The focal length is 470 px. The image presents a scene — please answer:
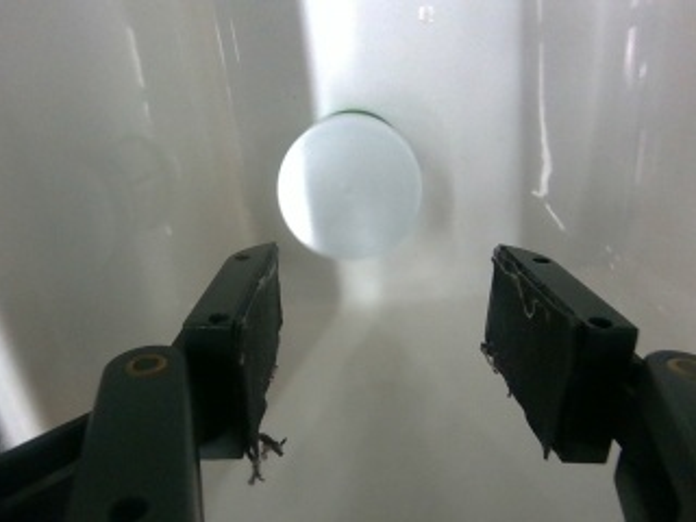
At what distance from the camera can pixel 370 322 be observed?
0.211m

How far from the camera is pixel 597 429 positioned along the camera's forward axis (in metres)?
0.078

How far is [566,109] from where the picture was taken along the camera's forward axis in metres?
0.181

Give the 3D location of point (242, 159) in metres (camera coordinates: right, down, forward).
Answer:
(-0.042, -0.040, 0.188)

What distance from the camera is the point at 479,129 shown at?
0.183m

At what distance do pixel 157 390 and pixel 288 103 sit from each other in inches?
5.56

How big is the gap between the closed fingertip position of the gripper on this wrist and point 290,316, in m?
0.104

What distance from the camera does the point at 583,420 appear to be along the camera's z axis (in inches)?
3.04

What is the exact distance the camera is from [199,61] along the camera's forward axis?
0.174 meters

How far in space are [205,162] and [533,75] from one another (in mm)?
129

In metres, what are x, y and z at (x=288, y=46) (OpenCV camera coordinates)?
(-0.022, -0.079, 0.174)

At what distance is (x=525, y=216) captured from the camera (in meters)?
0.196

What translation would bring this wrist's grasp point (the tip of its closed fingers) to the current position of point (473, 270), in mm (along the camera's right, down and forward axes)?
(47, -2, 92)

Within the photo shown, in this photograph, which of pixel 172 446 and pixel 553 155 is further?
pixel 553 155

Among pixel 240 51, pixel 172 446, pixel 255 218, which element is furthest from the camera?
pixel 255 218

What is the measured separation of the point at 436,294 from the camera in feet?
0.685

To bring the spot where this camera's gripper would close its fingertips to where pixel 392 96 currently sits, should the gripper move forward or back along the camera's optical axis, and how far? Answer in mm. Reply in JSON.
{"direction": "forward", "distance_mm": 67}

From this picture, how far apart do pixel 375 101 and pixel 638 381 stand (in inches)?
5.45

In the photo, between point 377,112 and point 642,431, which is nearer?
point 642,431

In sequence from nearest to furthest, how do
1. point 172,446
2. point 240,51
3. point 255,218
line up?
point 172,446 → point 240,51 → point 255,218

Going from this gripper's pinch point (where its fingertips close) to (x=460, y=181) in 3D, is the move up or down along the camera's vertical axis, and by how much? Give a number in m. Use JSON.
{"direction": "up", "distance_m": 0.038}

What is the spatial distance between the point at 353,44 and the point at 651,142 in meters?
0.121

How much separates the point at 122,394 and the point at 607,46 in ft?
0.633

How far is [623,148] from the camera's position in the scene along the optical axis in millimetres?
186

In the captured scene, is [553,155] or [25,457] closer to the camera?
[25,457]

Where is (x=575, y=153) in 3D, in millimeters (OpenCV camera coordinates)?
(89, -42, 187)

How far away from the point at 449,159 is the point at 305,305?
0.284ft
